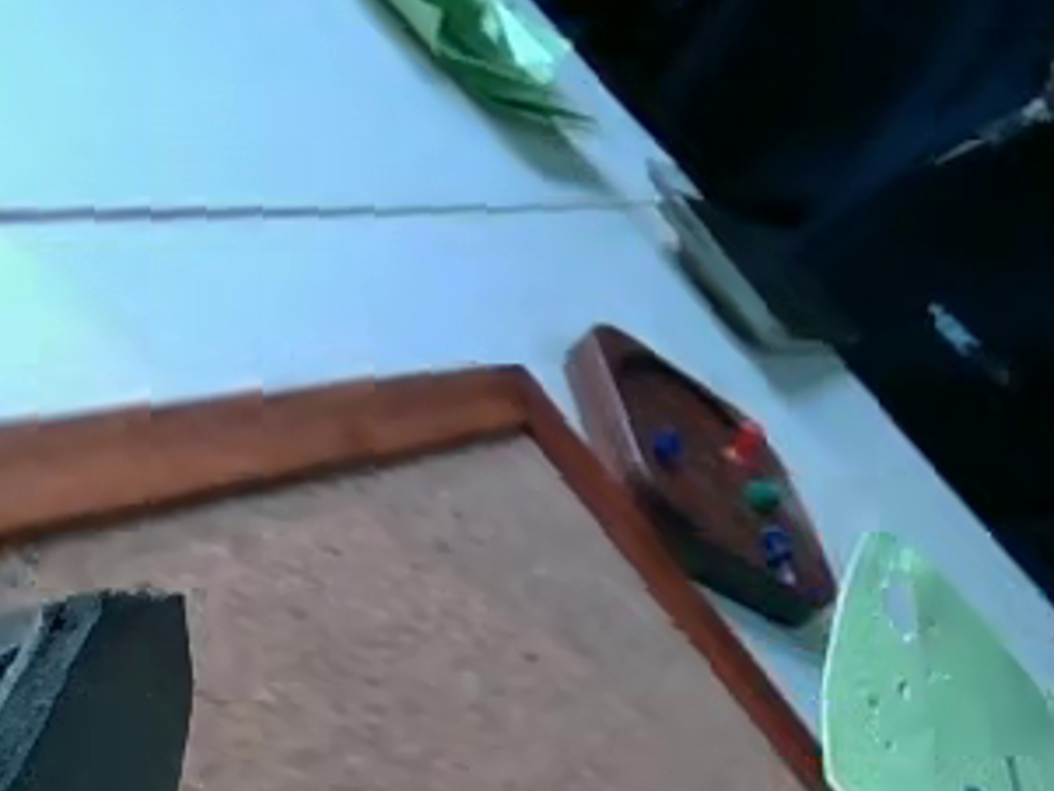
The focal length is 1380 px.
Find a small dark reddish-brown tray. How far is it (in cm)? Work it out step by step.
Pixel: (712, 470)
Edge pixels: (596, 330), (814, 621)
Size in pixels = √((814 - 596)² + (621 - 330)²) = 364 px
Real size ≈ 10.9 cm
Distance = focal length · real size / size in pixels = 1380 · 10.9 / 364 = 41.3 cm
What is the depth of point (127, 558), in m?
0.207
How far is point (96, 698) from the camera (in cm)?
8.2
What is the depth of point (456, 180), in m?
0.453
